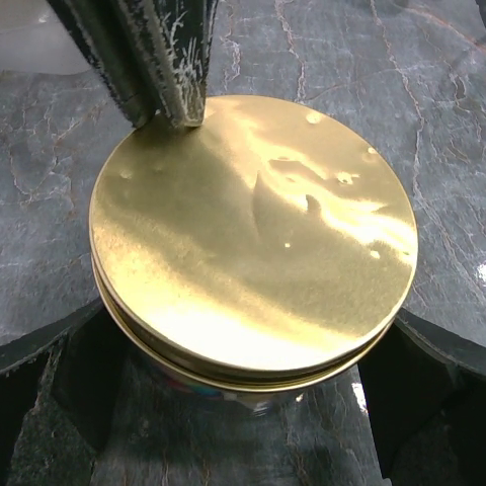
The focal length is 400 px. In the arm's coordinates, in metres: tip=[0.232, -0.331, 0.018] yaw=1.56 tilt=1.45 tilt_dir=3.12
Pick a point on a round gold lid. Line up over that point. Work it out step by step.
Round gold lid: pixel (253, 233)
Where the gripper would land: (242, 294)
Offset right in the image: about -0.001 m
Offset up in the image: about -0.013 m, ignoring height (the point only appears above the landing spot because of the viewpoint)
Image right, in the arm's axes = (cos(yaw), sin(yaw)) = (cos(1.56), sin(1.56)) = (0.011, 1.000)
Image up, in the arm's axes = (-sin(yaw), cos(yaw)) = (-1.000, 0.011)
Move = offset right * image right + offset up * image up = -0.001 * (0.011, 1.000) + (-0.013) * (-1.000, 0.011) = (0.013, -0.001) m
New position = tip + move = (0.232, -0.331) + (0.013, -0.001) = (0.245, -0.332) m
Length of the move = sqrt(0.013^2 + (-0.001)^2) = 0.013 m
Lined up already (within 0.02 m)? 0.013 < 0.02, so yes
